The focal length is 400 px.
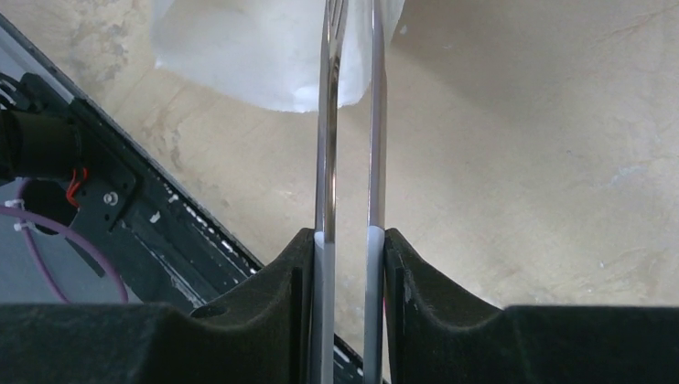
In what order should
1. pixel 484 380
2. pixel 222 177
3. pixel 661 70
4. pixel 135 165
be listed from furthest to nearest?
pixel 135 165 > pixel 222 177 > pixel 661 70 > pixel 484 380

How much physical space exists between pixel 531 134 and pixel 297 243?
0.221 meters

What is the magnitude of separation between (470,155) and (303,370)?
23.1 cm

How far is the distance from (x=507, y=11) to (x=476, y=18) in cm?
2.2

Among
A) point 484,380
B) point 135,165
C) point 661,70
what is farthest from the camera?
point 135,165

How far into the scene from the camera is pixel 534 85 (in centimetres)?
27.5

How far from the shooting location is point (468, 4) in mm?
289

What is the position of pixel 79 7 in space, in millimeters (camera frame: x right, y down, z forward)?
(-277, -197, 427)

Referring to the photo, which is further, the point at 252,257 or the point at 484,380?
the point at 252,257

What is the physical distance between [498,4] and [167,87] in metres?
0.305

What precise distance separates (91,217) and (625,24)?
0.494 meters

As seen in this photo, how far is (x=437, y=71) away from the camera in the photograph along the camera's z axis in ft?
0.980

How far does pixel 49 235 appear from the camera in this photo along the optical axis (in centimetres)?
44.1

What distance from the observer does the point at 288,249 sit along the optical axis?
119 millimetres

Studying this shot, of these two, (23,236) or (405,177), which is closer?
(405,177)

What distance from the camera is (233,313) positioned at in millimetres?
73

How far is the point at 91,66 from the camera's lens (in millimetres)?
423

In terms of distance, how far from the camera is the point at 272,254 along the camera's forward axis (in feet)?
1.159

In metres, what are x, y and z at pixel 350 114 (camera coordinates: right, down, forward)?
(0.009, -0.063, 0.323)

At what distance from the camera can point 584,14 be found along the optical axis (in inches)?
10.34

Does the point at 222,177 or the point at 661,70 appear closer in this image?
the point at 661,70

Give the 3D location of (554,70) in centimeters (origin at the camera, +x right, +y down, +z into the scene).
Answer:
(15.1, -8.5, 27.0)

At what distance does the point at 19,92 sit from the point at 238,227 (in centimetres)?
30.2
